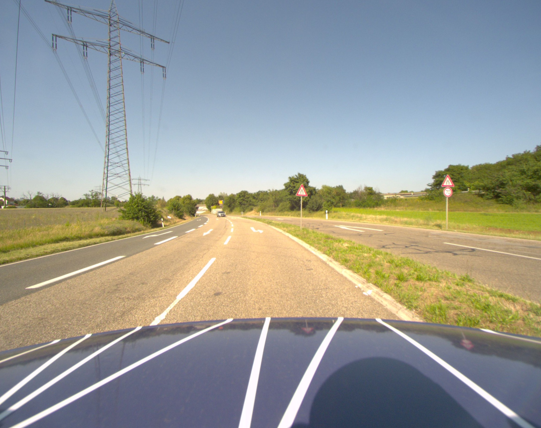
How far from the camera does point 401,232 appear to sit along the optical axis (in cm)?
1318

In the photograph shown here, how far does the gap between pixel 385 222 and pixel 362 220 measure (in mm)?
3527

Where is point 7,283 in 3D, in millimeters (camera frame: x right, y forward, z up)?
(-6730, 5475, -1772)

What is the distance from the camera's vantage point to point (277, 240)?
11.2 meters

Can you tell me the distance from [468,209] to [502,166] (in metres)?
45.4

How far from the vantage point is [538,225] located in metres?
17.3

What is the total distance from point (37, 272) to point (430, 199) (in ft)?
216

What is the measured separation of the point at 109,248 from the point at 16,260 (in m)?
3.08

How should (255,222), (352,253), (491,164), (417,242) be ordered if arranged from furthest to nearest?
(491,164)
(255,222)
(417,242)
(352,253)

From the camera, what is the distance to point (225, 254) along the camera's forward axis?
820 centimetres

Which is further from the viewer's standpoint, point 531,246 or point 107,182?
point 107,182

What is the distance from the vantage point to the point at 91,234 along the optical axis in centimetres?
1431

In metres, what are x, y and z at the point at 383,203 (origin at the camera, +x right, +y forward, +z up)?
(31.82, 60.63, 2.96)

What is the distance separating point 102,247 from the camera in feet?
36.2

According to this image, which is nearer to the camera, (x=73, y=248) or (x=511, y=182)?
(x=73, y=248)

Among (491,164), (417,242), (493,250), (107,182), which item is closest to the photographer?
(493,250)

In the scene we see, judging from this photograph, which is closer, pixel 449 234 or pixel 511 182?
pixel 449 234

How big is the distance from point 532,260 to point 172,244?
1358cm

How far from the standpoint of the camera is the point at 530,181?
3742 centimetres

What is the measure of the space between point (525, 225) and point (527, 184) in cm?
3210

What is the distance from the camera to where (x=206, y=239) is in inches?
493

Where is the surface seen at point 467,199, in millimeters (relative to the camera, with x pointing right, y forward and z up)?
(40719, 44643, 2970)

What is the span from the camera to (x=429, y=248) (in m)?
8.16
